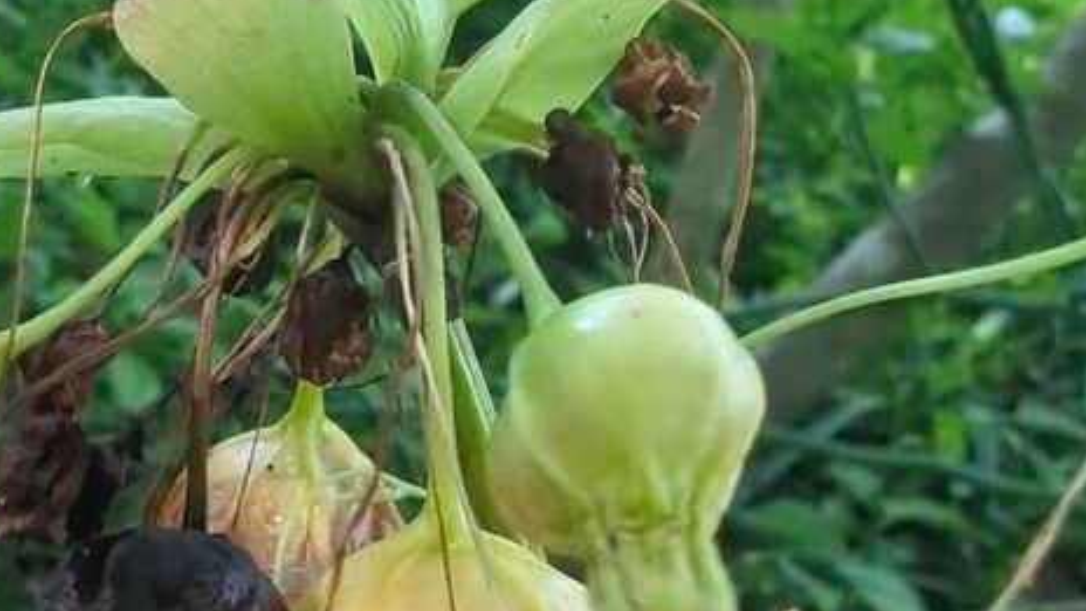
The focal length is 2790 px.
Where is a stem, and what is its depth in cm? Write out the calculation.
Pixel: (434, 349)
Edge pixels: (406, 134), (452, 546)
Apparent size = √((452 - 406)² + (546 - 134)²) = 415 px
Actual size ≈ 2.8 cm
Distance from the camera = focal length × actual size / apparent size = 2790 × 2.8 / 415 = 18.8 cm
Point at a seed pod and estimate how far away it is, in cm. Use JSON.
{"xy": [633, 467], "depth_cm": 17.1}
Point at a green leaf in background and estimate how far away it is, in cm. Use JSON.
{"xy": [12, 146], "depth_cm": 21.2}
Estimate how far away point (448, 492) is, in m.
0.193
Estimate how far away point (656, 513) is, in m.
0.171
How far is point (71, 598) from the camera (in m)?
0.199
